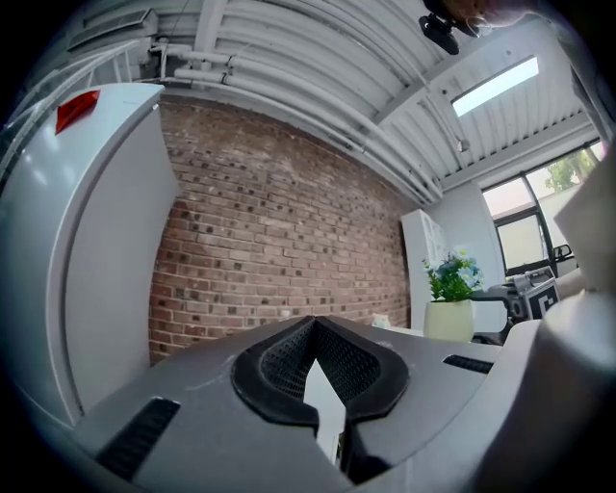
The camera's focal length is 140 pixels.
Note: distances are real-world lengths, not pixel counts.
The direct distance between the spot at (334, 130) and the spot at (272, 126) works out to 60.5 centimeters.
The spot at (289, 226) sits 96.0 centimeters from the camera.
Of the spot at (264, 282) and the spot at (274, 139), the one farther from the camera is the spot at (274, 139).
Relative to the camera, the spot at (272, 126) sits at a depth of 110.0 centimeters.
